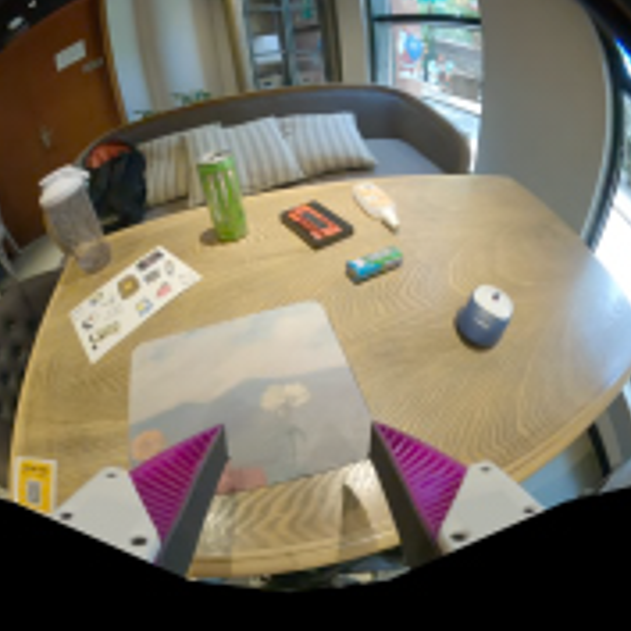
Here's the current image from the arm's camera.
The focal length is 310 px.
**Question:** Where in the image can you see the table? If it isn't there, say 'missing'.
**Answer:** (532, 358)

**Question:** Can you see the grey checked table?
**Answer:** no

